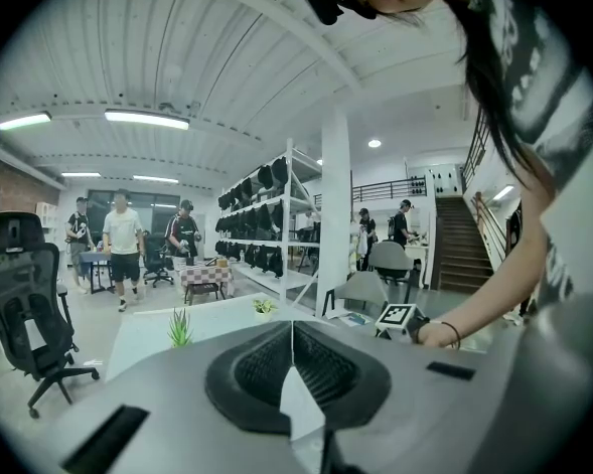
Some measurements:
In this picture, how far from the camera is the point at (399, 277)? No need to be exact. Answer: 57 inches.
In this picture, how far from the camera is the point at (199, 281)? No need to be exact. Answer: 64 inches.
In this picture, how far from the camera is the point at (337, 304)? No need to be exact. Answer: 62 inches.
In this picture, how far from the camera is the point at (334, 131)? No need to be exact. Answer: 61 inches.
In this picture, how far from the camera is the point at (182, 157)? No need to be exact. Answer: 115 inches.
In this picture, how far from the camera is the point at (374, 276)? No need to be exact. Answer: 53 inches.
